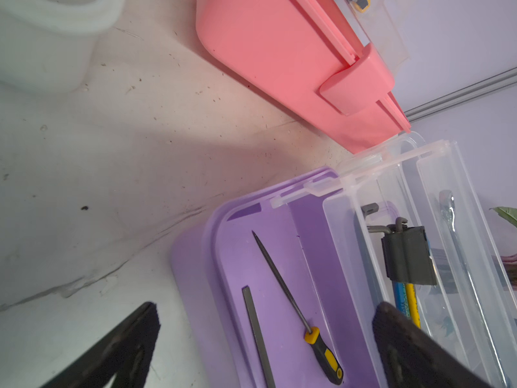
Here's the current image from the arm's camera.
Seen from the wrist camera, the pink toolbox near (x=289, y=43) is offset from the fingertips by 1.6 centimeters right.
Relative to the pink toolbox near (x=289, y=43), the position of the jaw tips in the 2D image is lower.
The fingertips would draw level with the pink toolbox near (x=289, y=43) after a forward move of 14.7 centimeters.
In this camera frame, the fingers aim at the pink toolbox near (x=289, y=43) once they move up.
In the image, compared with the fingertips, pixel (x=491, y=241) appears higher.
